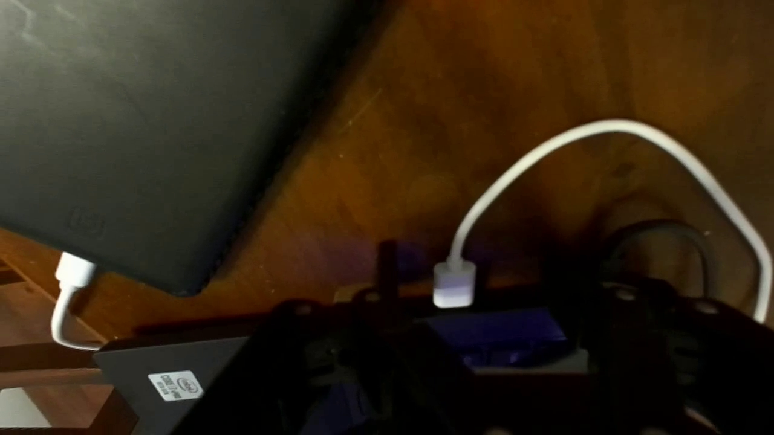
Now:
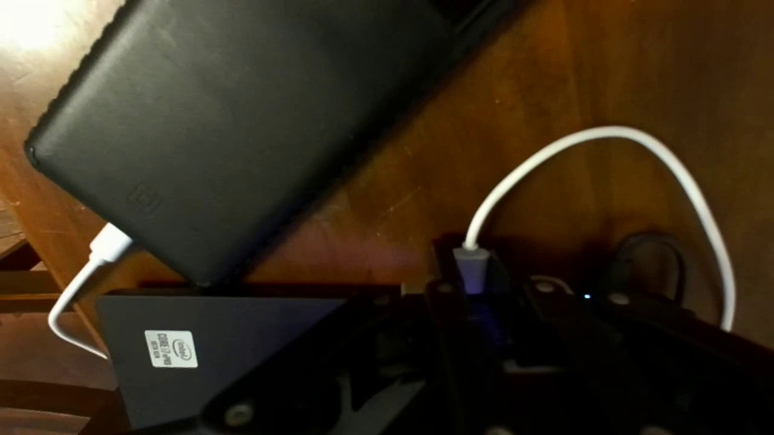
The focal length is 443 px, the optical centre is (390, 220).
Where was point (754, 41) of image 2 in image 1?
out of view
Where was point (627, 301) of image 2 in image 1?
on the gripper
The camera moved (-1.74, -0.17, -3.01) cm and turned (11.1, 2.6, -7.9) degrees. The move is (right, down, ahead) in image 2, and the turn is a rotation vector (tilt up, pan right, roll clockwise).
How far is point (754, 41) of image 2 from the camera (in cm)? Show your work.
Same point in image 1: out of view, so can't triangulate
Depth by eye ≈ 14.3 cm
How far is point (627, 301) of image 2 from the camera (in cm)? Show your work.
Same point in image 1: it moves with the camera, so can't triangulate
Depth by eye ≈ 11.9 cm
